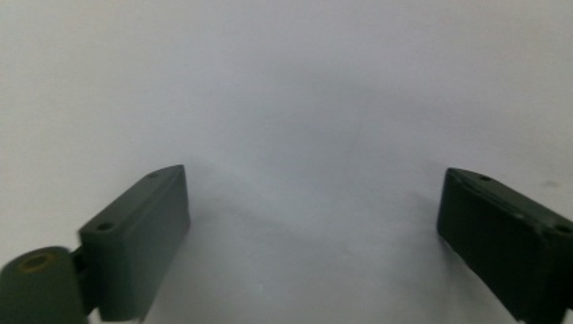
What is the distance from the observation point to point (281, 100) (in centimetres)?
12.6

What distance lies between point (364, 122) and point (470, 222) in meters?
0.06

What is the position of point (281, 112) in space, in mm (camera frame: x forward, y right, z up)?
(123, -2, 20)

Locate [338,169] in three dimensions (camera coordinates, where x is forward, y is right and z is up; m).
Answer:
(0.111, 0.020, -0.003)

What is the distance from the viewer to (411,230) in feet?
0.33

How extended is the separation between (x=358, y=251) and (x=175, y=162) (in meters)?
0.07

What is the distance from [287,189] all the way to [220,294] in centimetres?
4.1

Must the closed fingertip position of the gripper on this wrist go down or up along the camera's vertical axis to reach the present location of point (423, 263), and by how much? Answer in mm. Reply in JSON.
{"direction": "down", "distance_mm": 27}

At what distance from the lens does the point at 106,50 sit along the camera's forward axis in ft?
0.45

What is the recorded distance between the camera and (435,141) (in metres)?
0.12

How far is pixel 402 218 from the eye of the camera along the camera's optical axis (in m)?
0.10

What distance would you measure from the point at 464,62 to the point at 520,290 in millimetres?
109

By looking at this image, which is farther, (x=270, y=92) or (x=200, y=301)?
(x=270, y=92)

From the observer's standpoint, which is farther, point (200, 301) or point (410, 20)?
point (410, 20)

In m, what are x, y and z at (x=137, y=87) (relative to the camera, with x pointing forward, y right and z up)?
(0.129, -0.066, 0.033)

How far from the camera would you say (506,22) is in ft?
0.49

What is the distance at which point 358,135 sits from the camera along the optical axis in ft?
0.39

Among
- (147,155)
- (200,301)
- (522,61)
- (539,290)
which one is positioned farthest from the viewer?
(522,61)

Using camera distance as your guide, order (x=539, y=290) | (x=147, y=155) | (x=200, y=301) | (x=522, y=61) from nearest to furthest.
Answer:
(x=539, y=290) < (x=200, y=301) < (x=147, y=155) < (x=522, y=61)

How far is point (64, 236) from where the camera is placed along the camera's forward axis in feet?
0.33

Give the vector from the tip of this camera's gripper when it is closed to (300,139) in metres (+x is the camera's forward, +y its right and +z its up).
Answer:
(0.005, -0.003, 0.015)

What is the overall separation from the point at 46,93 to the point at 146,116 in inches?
1.88

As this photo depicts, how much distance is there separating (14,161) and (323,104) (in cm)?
12.4

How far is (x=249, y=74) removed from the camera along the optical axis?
0.13 m

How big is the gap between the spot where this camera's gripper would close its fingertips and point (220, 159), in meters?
0.04

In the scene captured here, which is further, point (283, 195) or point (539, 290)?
point (283, 195)

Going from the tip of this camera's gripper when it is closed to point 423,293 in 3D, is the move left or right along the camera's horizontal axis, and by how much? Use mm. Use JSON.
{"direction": "right", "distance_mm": 34}
